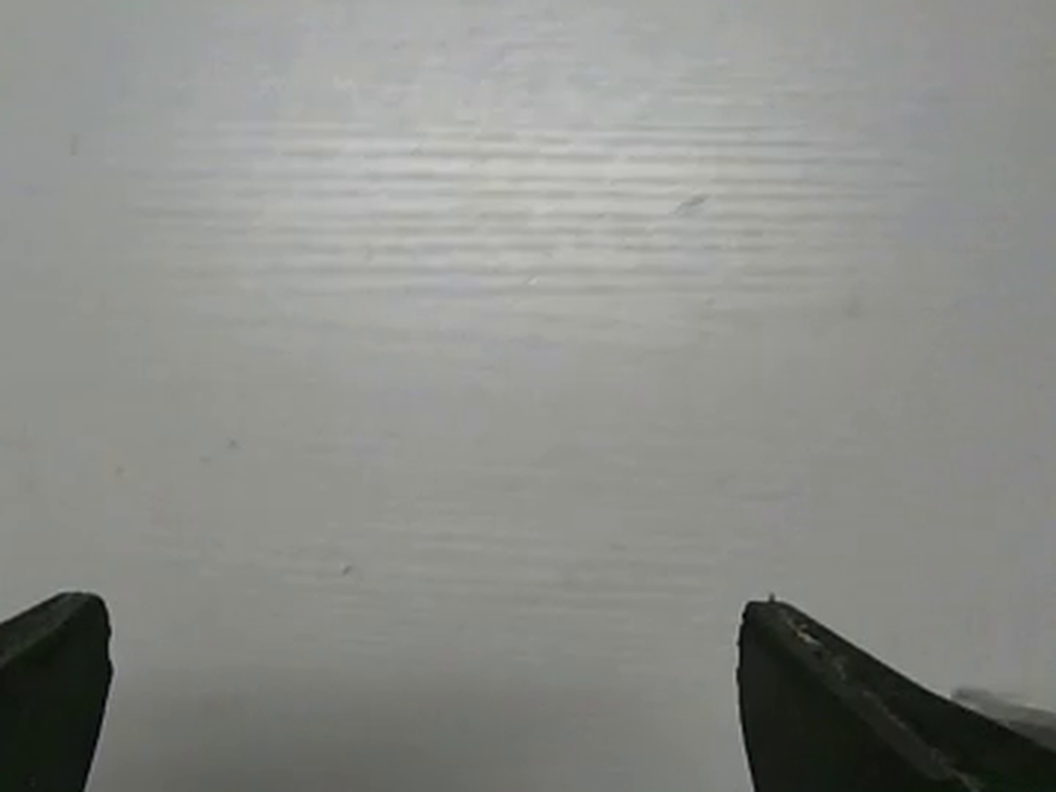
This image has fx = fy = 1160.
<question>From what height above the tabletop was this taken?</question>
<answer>29cm</answer>
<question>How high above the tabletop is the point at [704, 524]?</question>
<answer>0cm</answer>
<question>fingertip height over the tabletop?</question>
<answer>14cm</answer>
